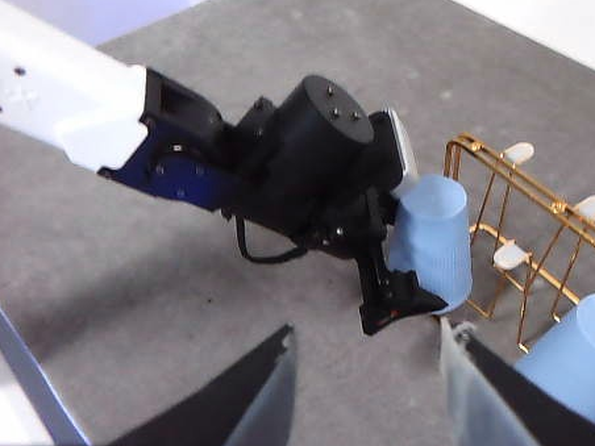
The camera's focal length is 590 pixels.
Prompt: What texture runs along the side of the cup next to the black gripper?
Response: Fine vertical ridges

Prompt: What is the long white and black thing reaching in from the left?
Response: A robot arm

Prompt: how far is the hand from the rack at 566,220 at the finger tips
Response: 0.346 m

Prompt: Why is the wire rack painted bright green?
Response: It isn't green; it's gold-coloured.

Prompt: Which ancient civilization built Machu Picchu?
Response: The Inca

